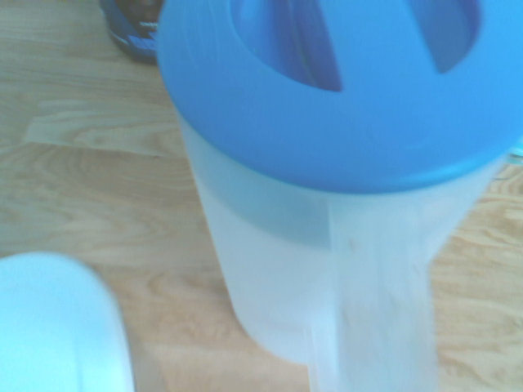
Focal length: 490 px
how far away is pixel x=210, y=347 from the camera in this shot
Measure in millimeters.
342mm
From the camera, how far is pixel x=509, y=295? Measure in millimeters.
358mm
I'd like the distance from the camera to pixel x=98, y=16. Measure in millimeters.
500mm
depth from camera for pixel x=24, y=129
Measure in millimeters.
432mm
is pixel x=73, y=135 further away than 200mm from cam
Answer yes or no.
yes
